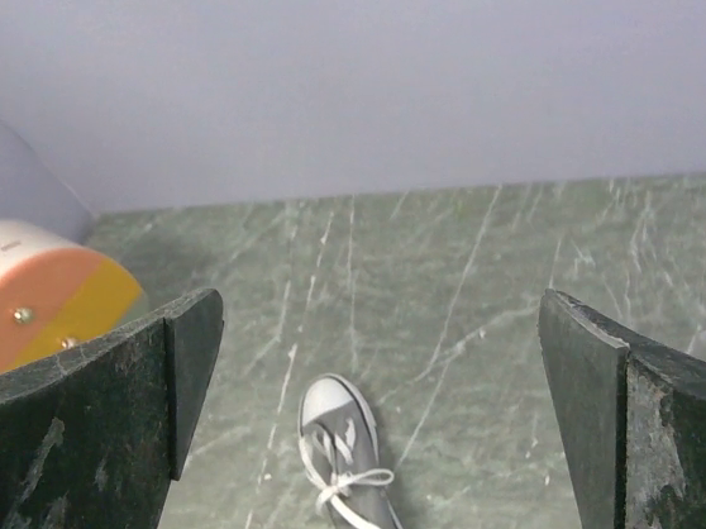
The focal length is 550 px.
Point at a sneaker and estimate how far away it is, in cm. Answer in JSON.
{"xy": [339, 441], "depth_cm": 60.9}
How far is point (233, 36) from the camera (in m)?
0.71
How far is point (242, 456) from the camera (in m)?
0.69
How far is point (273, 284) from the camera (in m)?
0.84
